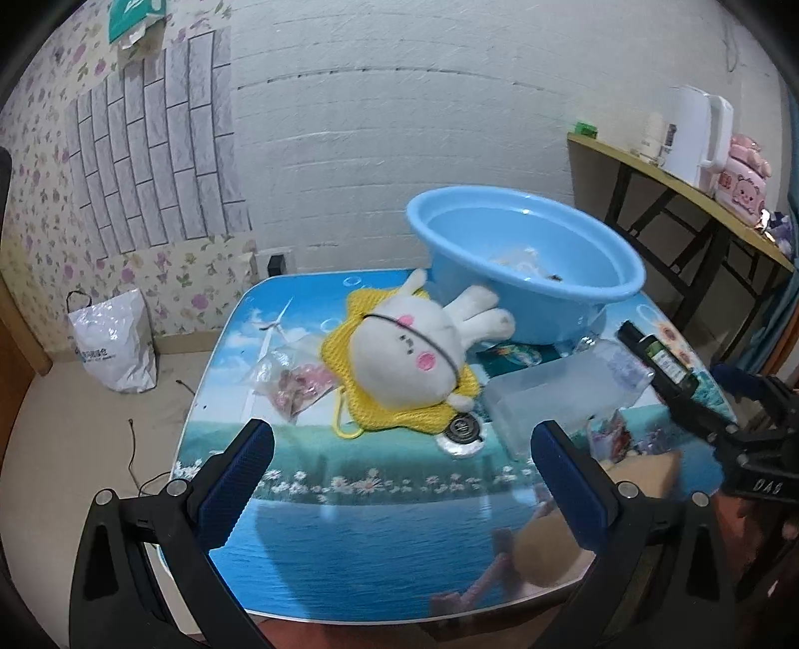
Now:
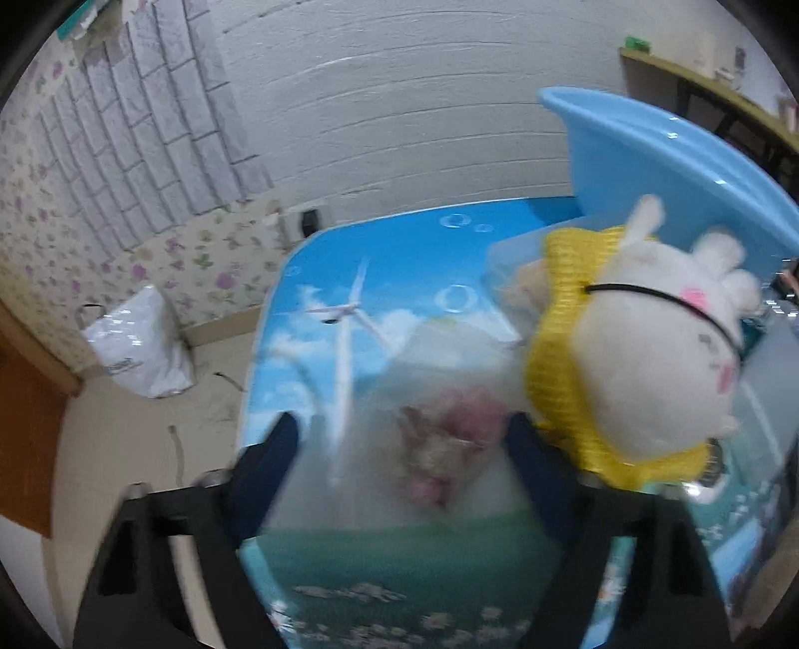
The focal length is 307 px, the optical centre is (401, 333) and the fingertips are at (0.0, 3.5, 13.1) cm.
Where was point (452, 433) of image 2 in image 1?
[302, 383]
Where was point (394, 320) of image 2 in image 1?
[294, 332]
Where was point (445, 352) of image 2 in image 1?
[313, 347]
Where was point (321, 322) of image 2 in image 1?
[257, 329]
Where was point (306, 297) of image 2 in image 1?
[253, 315]
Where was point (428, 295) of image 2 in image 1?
[318, 322]
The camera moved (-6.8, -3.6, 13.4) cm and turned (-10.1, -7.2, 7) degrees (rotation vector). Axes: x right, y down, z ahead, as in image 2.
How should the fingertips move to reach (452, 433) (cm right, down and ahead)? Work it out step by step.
Same point in image 1: (302, 383)
Lens distortion: too large to triangulate
Depth by eye ≈ 12.3 cm
Right of the camera ≈ 2.1 cm
Down from the camera ≈ 4.2 cm
Offset = (right, down, depth) - fingertips = (2.1, 4.2, 12.3) - (0.0, 3.5, 13.1) = (2.1, 0.7, -0.8) cm
Would the fingertips close on that exact spot? maybe
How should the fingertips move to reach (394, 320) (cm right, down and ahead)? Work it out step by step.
Same point in image 1: (294, 332)
Lens distortion: too large to triangulate
Depth by eye ≈ 17.0 cm
Right of the camera = (x - centre x) * depth / focal length = (394 - 401) * 17.0 / 307 = -0.4 cm
Down from the camera = (y - centre y) * depth / focal length = (320 - 333) * 17.0 / 307 = -0.7 cm
Offset = (right, down, depth) - fingertips = (-0.4, -0.7, 17.0) - (0.0, 3.5, 13.1) = (-0.4, -4.2, 3.9) cm
Would the fingertips close on that exact spot? no
